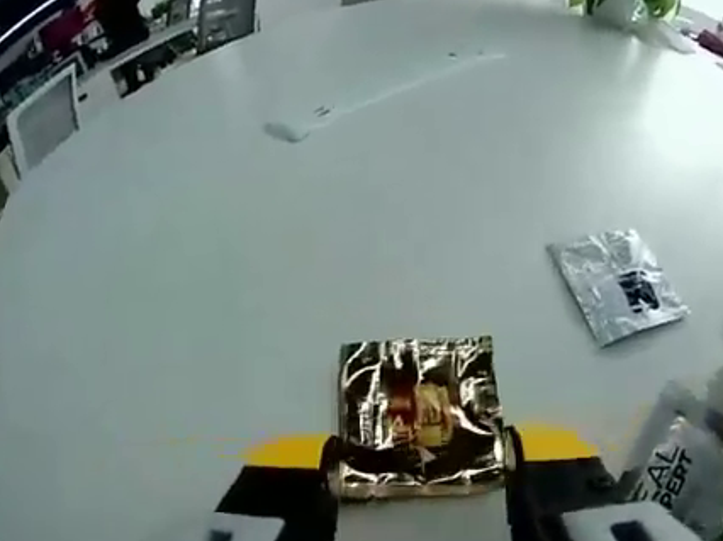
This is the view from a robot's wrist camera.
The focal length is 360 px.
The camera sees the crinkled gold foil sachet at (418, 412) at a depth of 11.8 cm.
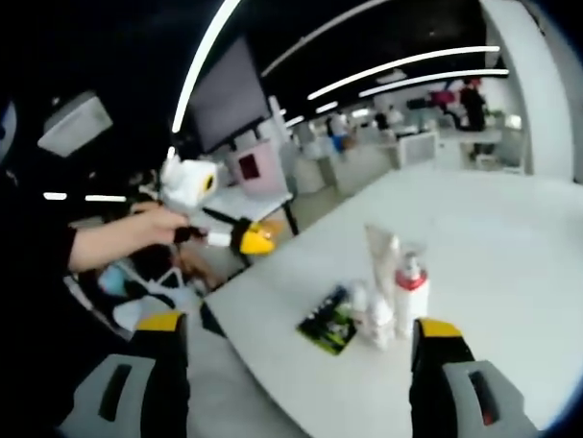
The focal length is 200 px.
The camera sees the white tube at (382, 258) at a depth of 25.2 cm.
